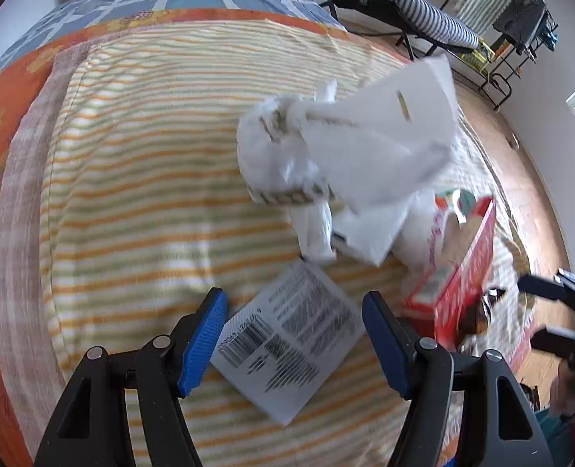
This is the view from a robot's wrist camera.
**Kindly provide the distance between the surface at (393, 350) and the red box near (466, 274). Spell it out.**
Three inches

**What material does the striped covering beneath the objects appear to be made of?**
Woven or knitted fabric.

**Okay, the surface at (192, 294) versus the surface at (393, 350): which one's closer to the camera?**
The surface at (393, 350)

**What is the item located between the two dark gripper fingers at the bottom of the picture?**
It is a flat, grey, rectangular object with rounded corners and lighter markings on its surface.

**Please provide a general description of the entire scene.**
Two dark gripper fingers reach toward a flat grey object resting on a striped cloth. A cluster of assorted items, including crumpled white material and a red box-like object, lies beyond it. A patterned rug and a wooden floor are visible in the background.

